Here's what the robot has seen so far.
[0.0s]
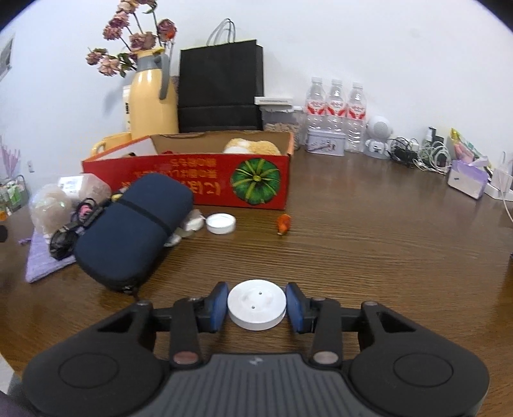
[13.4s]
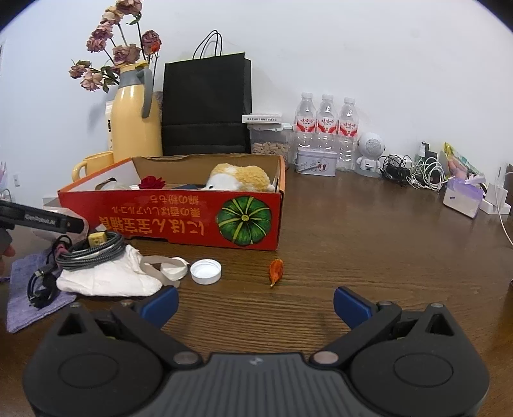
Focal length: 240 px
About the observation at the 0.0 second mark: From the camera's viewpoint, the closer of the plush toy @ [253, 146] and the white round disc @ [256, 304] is the white round disc.
